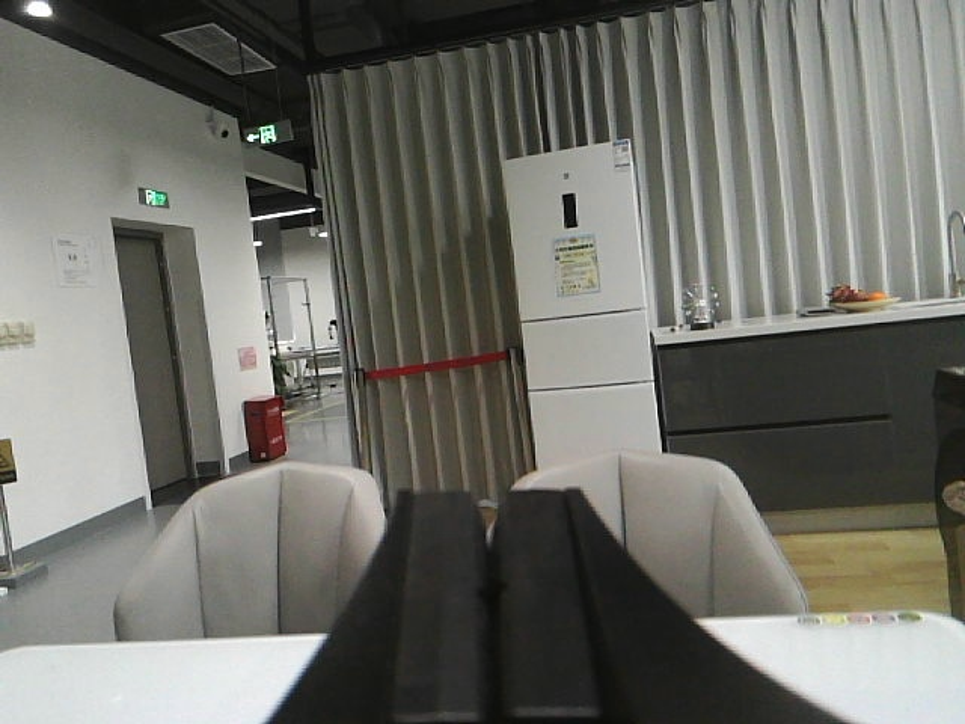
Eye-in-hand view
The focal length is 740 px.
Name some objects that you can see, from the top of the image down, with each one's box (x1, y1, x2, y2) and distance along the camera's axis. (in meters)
1. white refrigerator: [504, 140, 662, 468], 3.208 m
2. plate of fruit: [828, 285, 902, 312], 3.270 m
3. beige upholstered chair: [513, 451, 807, 617], 1.061 m
4. beige upholstered chair: [115, 462, 384, 640], 1.330 m

